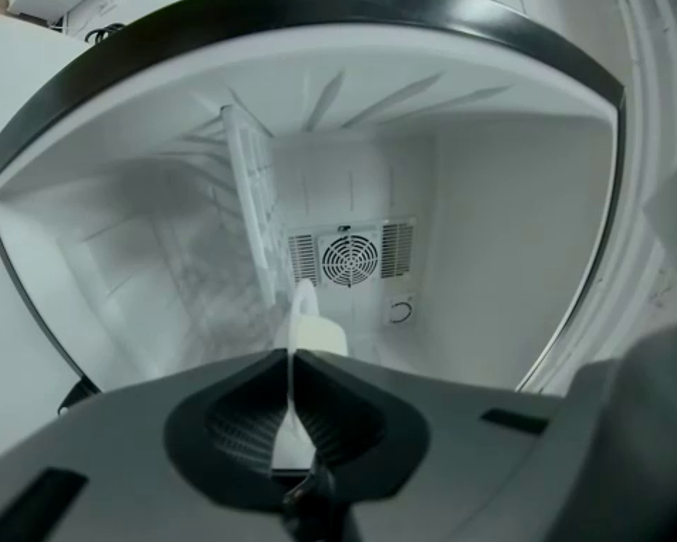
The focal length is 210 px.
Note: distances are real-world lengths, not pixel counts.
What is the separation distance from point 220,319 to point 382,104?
14.58 inches

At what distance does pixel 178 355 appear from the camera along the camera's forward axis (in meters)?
0.230

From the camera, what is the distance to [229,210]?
245 mm

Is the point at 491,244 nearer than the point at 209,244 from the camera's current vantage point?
Yes

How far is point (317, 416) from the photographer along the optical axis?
0.310 ft

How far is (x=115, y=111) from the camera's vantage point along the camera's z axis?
34mm

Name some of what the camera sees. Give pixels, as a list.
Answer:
- plate (321, 335)

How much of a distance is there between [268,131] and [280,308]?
14.5 cm

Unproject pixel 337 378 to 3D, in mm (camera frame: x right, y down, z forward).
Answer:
(1, 42, 82)

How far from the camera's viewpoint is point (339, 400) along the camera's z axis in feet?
0.259

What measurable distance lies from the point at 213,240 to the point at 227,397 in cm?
25.5

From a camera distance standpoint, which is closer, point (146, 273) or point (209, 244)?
point (146, 273)

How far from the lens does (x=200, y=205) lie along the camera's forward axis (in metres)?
0.232

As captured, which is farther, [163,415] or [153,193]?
[153,193]

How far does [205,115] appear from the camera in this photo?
68mm

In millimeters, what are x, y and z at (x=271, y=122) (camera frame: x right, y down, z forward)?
(-41, -99, 117)

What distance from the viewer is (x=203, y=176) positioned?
0.706 feet

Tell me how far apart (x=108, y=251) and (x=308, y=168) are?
0.780ft
